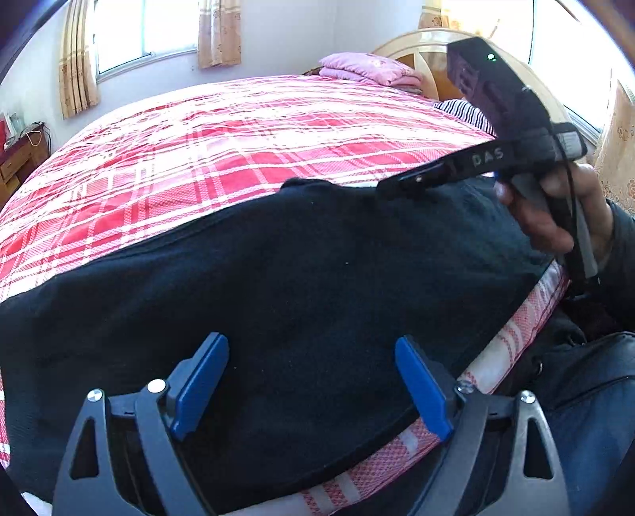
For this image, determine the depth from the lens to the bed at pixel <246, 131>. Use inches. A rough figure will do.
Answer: 12
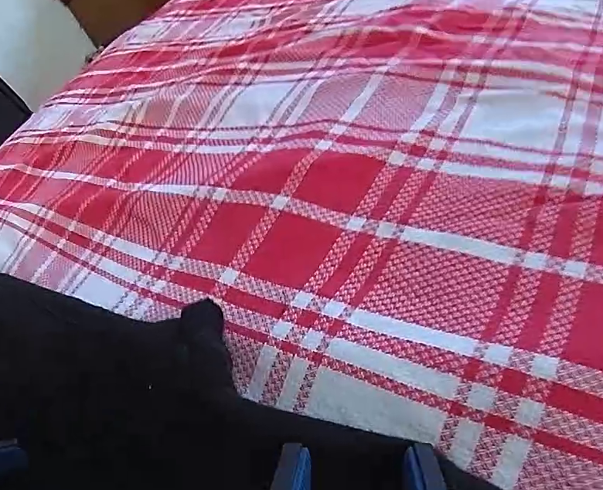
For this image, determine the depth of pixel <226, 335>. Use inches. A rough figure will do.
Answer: 7
